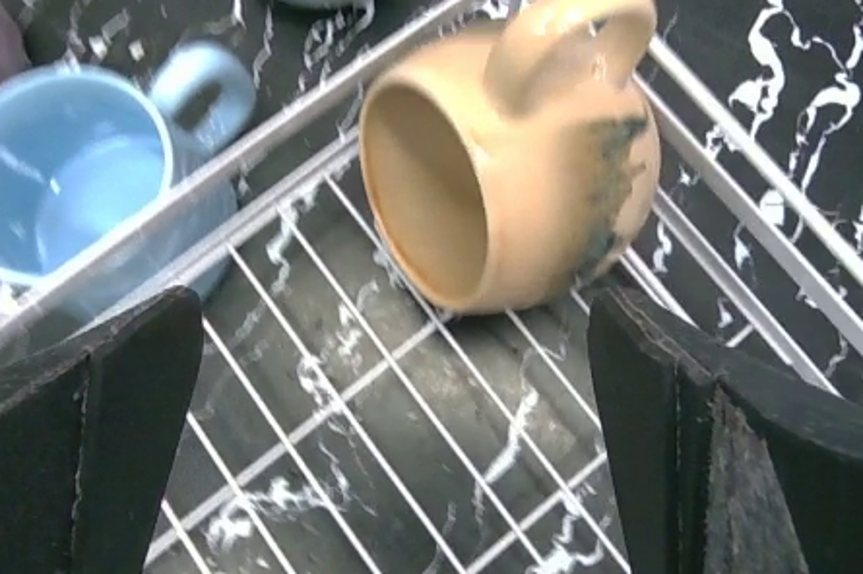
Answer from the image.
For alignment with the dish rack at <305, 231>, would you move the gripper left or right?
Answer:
left
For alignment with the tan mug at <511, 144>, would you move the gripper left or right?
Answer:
right
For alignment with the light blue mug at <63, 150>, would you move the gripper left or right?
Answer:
left
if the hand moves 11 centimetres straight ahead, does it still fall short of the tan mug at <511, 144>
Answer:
no
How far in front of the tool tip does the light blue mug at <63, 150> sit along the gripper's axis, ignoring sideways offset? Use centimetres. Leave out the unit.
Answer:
17
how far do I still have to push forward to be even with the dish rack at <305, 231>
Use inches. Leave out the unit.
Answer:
6
